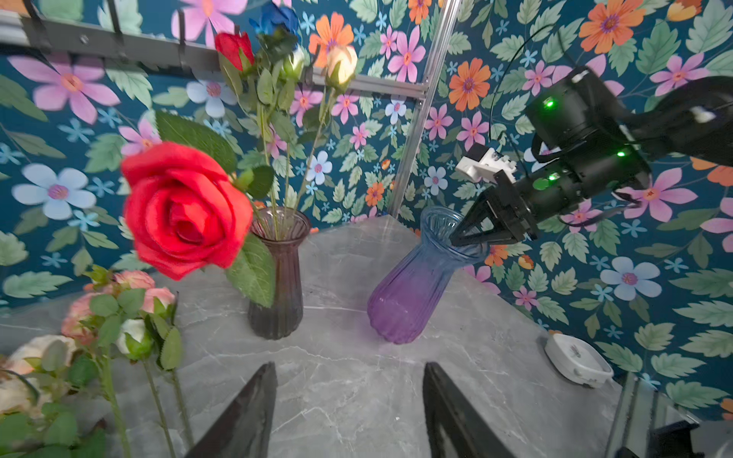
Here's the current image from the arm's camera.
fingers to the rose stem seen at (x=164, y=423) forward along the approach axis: 13.5 centimeters
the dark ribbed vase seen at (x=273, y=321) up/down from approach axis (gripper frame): down: 25.3 centimeters
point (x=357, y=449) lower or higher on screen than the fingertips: lower
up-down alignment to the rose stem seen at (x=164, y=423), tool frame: down: 28.5 centimeters
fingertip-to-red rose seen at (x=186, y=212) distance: 10.4 centimeters
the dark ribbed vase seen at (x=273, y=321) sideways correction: left: 14.3 centimeters
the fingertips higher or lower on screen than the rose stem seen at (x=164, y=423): higher
